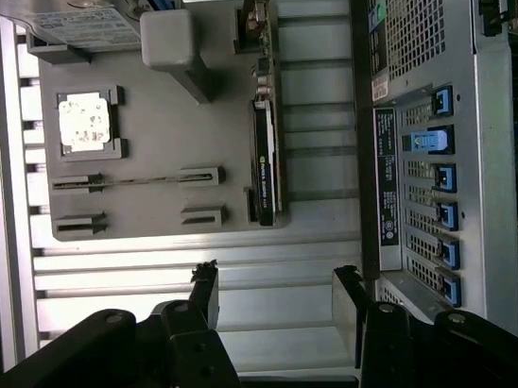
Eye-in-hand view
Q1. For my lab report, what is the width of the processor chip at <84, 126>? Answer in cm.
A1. Roughly 4.4 centimeters

